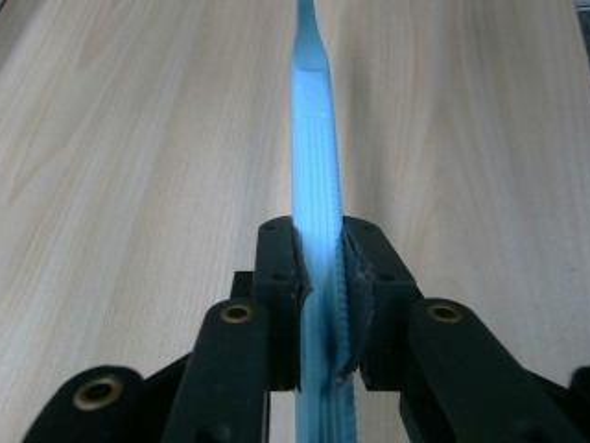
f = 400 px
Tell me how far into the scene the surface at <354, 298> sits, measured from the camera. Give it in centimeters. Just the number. 8.1
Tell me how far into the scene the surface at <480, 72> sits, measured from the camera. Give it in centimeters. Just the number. 18.2
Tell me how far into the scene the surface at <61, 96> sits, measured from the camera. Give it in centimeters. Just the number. 21.5
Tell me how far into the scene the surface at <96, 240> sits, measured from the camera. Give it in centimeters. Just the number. 17.1
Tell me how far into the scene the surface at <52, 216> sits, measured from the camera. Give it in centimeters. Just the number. 18.0
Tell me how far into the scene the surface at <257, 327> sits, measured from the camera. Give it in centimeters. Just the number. 6.4
